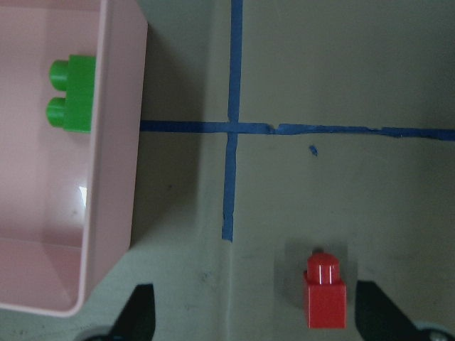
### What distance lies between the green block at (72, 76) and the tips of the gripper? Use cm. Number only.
22.4

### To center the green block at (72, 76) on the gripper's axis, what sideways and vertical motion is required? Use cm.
left by 14.2 / up by 12.4

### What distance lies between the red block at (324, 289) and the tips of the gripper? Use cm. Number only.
13.4

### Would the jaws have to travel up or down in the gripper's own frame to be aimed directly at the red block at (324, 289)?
down

